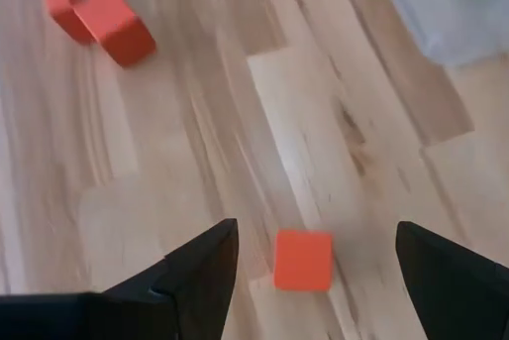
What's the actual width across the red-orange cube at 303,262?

Around 1.2 in

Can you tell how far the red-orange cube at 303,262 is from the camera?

Around 6.5 in

